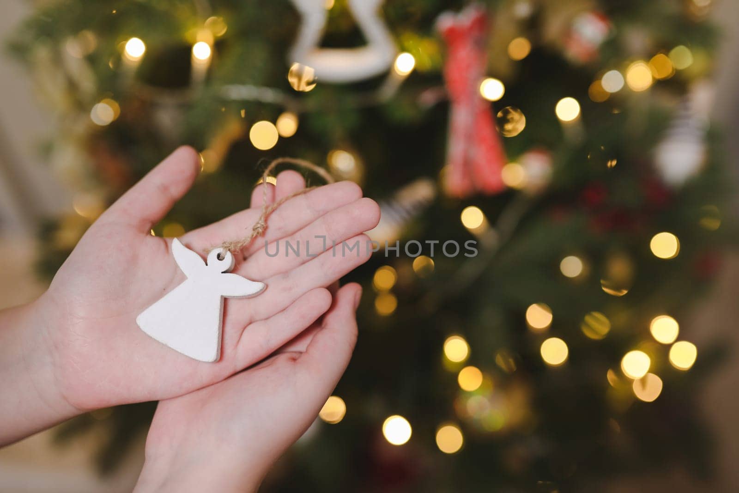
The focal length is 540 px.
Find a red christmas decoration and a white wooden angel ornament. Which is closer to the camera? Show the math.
Red christmas decoration: at (470, 106), depth: about 32.7 cm
White wooden angel ornament: at (196, 303), depth: about 25.6 cm
Depths: 25.6 < 32.7
Answer: white wooden angel ornament
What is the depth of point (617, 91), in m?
0.38
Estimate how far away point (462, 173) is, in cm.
34.7
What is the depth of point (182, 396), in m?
0.26
